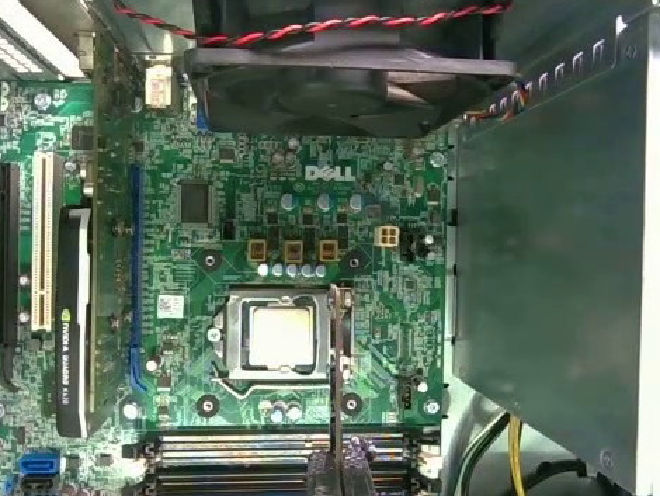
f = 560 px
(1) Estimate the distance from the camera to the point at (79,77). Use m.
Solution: ~0.27 m
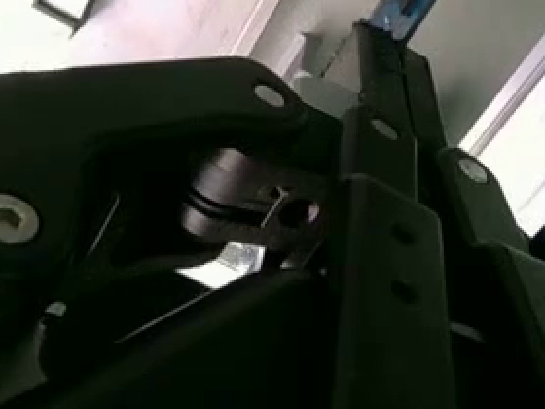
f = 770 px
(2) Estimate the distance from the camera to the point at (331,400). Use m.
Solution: ~0.07 m
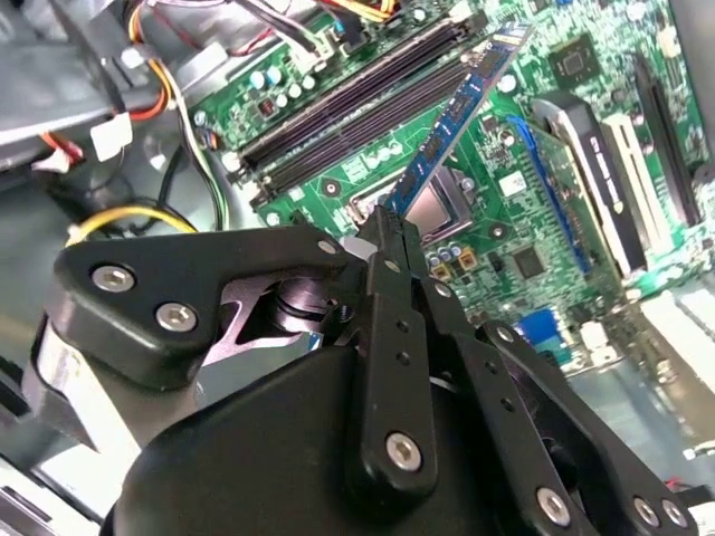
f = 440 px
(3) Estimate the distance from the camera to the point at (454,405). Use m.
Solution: ~0.09 m
